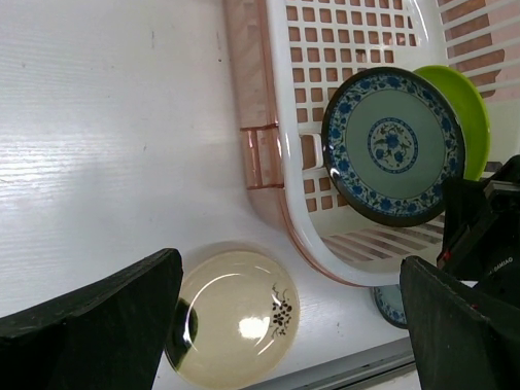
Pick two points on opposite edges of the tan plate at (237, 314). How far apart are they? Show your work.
Actual size ≈ 15.1 cm
Edges: (217, 389), (254, 252)
Size in the image = √((254 − 217)² + (389 − 252)²) = 142 px
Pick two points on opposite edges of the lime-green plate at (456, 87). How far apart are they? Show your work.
Actual size ≈ 11.3 cm
Edges: (439, 64), (485, 163)
Size in the image = √((485 − 439)² + (163 − 64)²) = 109 px
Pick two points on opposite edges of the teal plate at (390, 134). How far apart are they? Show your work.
Actual size ≈ 14.2 cm
Edges: (356, 210), (427, 81)
Size in the image = √((427 − 356)² + (210 − 81)²) = 147 px
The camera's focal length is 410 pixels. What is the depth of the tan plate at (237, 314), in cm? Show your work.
Distance from the camera = focal length × actual size ÷ size in the image = 410 × 15.1 ÷ 142 = 43.6 cm
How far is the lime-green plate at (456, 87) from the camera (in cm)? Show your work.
Distance from the camera = focal length × actual size ÷ size in the image = 410 × 11.3 ÷ 109 = 42.5 cm
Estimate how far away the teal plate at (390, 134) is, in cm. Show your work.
Distance from the camera = focal length × actual size ÷ size in the image = 410 × 14.2 ÷ 147 = 39.6 cm
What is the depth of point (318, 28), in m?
0.46
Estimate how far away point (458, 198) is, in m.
0.32
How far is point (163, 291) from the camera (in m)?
0.13
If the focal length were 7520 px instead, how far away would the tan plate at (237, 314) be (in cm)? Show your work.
Distance from the camera = focal length × actual size ÷ size in the image = 7520 × 15.1 ÷ 142 = 799.7 cm
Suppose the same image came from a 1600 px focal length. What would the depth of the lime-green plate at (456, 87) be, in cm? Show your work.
Distance from the camera = focal length × actual size ÷ size in the image = 1600 × 11.3 ÷ 109 = 165.9 cm
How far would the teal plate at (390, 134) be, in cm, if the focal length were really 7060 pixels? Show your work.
Distance from the camera = focal length × actual size ÷ size in the image = 7060 × 14.2 ÷ 147 = 682.0 cm
